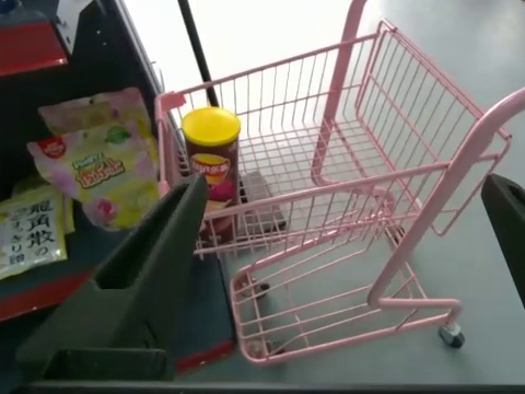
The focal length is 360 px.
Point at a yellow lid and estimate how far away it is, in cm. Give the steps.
Pixel: (209, 124)
Edges: (182, 126), (240, 126)
Span in the image = 240 - 182 = 58 px
Physical span ~ 6.6 cm
Distance from the camera = focal length * physical span / span in the image = 360 * 6.6 / 58 = 41.0 cm
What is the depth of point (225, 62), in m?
1.883
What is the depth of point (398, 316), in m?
1.107
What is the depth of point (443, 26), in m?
2.408
